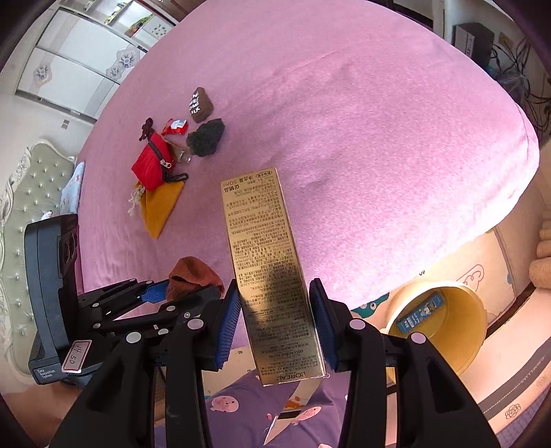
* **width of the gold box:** 3.4 cm
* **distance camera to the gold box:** 10.7 cm
